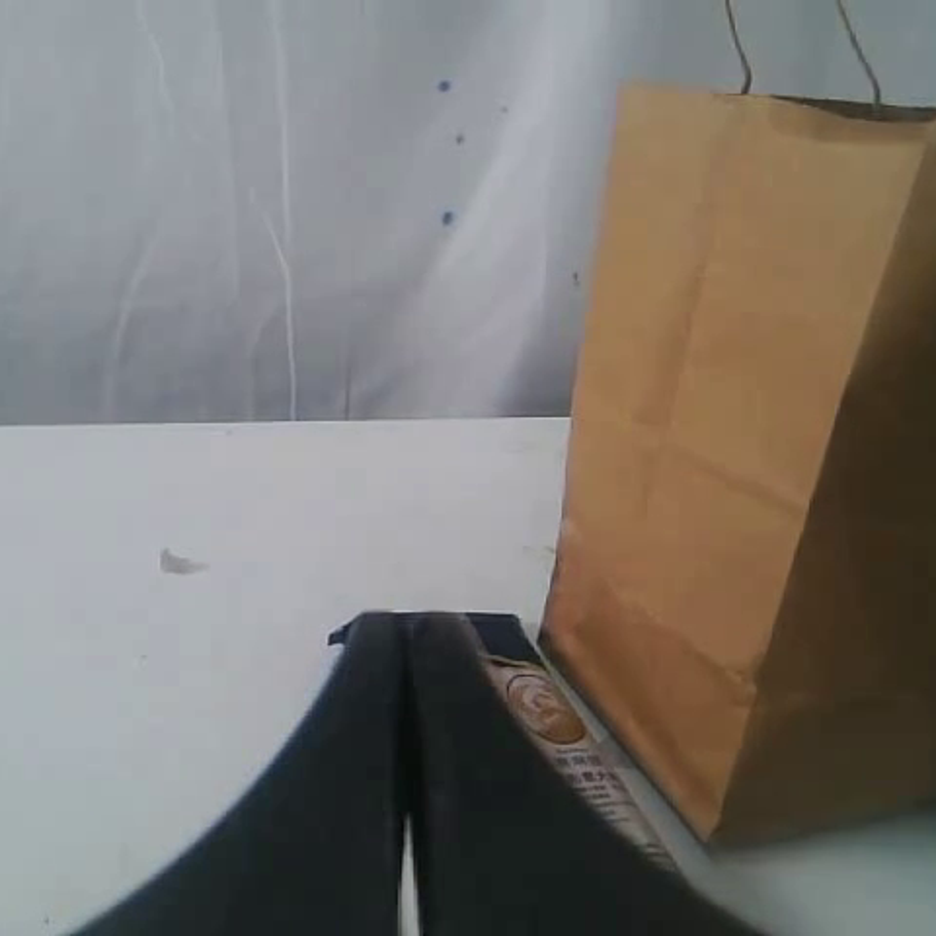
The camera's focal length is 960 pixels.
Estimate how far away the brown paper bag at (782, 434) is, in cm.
31.7
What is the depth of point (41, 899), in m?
0.32
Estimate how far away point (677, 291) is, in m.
0.31
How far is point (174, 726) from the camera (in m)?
0.40
